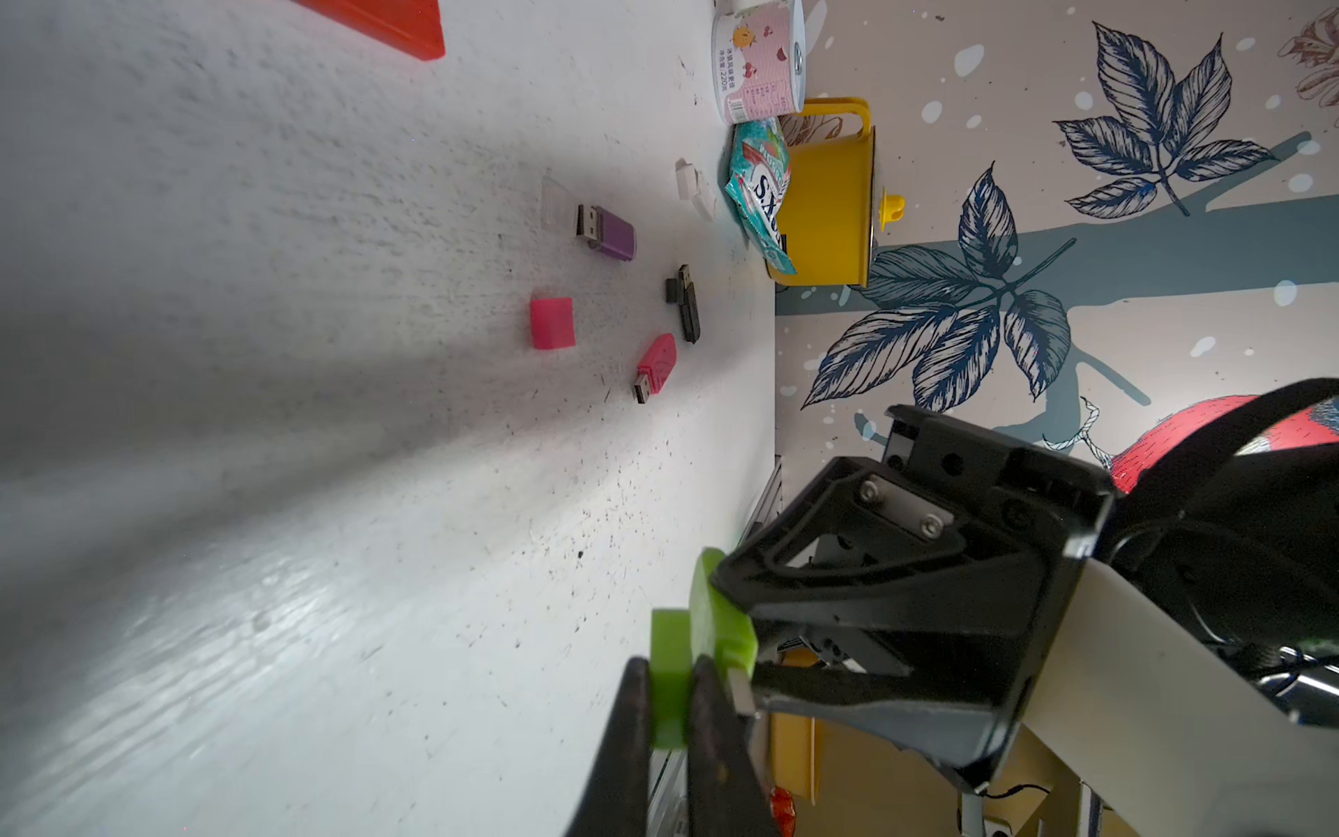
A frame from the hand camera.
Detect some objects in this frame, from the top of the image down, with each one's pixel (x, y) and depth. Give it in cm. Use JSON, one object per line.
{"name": "teal snack bag", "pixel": [758, 183], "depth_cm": 41.7}
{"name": "yellow pot", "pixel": [832, 210], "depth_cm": 52.7}
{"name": "purple usb flash drive", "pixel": [605, 232], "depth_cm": 21.3}
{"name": "pink cube", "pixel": [552, 319], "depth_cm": 17.7}
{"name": "pink usb flash drive", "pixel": [654, 368], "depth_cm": 26.5}

